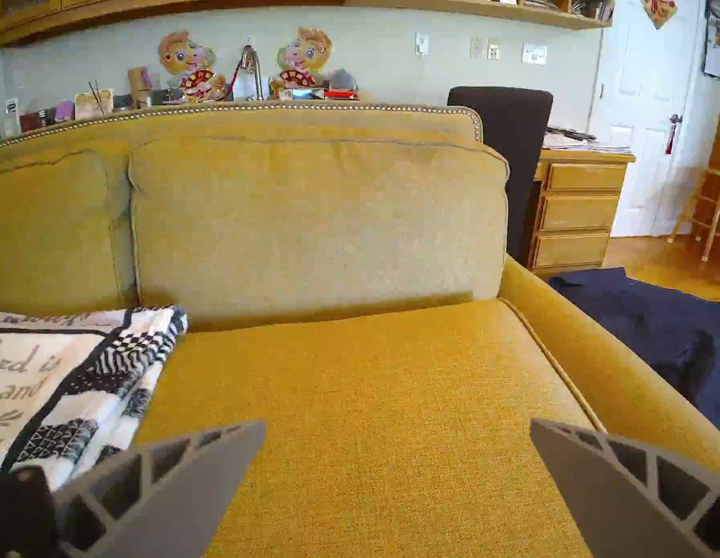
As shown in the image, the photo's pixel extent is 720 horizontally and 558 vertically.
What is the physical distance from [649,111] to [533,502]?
3067mm

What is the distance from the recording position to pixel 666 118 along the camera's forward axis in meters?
2.385

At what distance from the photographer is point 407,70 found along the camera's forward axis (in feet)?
6.903

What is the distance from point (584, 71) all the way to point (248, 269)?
2.548 m

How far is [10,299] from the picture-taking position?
0.557m

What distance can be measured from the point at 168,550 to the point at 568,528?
0.931 feet

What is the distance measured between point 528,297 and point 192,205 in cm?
57.7

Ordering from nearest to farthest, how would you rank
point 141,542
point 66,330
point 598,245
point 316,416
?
point 141,542 < point 316,416 < point 66,330 < point 598,245

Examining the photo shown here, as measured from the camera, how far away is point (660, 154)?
97.91 inches

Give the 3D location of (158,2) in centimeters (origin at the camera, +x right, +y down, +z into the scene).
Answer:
(-87.9, -119.5, 158.5)

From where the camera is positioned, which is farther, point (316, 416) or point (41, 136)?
point (41, 136)

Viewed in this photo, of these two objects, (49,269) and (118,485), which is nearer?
(118,485)

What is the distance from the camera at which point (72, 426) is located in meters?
0.308

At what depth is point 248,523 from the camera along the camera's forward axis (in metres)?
0.263

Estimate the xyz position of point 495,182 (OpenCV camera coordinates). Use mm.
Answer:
(238, -176, 692)

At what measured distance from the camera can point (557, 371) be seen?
0.417 meters

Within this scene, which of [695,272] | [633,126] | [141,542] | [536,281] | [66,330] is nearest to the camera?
[141,542]

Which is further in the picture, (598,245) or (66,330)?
(598,245)

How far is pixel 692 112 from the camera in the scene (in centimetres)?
238.1

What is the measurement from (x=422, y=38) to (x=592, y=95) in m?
1.147

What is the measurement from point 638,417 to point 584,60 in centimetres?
255.6

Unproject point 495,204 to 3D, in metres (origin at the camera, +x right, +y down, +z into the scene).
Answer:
(0.239, -0.138, 0.691)

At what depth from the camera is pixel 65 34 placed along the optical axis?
1.776 m
